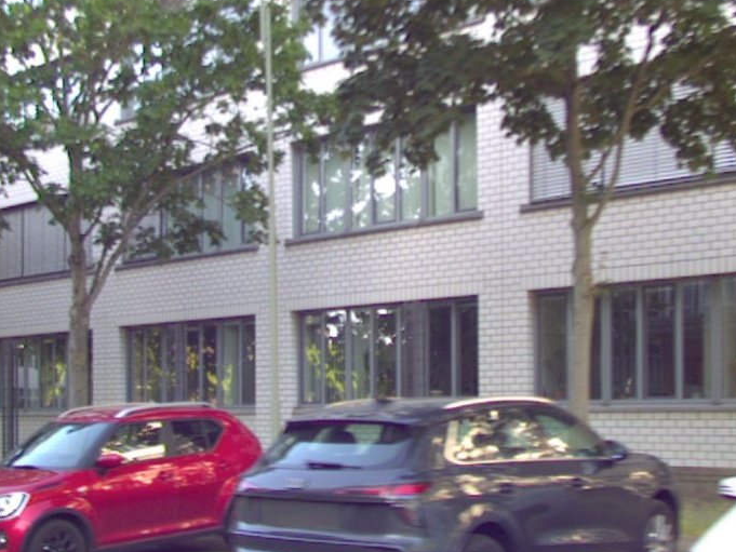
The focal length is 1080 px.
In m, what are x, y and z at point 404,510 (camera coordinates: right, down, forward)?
(0.22, 1.38, 6.47)

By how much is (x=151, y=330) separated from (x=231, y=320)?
8.83 ft

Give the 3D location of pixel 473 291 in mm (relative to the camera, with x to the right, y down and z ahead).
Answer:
(1926, 302, 20075)

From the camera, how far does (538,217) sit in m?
19.5

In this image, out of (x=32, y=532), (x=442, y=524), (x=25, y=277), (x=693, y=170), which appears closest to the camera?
(x=442, y=524)

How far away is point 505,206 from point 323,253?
430cm

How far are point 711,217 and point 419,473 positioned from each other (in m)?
12.3

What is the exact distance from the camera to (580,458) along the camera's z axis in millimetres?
7966

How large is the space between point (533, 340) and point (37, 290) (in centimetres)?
1465

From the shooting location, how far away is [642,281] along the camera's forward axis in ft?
60.5

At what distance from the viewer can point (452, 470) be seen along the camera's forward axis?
6720 mm

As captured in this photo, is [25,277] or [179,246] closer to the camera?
[179,246]

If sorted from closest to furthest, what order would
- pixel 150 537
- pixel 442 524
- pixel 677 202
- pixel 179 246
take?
1. pixel 442 524
2. pixel 150 537
3. pixel 677 202
4. pixel 179 246

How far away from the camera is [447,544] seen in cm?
653

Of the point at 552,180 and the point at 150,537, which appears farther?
the point at 552,180

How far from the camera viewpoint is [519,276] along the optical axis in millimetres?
19564

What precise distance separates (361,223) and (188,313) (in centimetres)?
487

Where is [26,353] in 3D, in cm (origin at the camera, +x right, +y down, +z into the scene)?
(-930, 205, 2878)

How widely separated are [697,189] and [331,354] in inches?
325

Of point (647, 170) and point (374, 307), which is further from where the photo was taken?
point (374, 307)

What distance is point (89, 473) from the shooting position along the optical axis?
972 centimetres

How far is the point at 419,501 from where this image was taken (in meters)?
6.53

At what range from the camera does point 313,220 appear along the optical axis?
23.4 meters
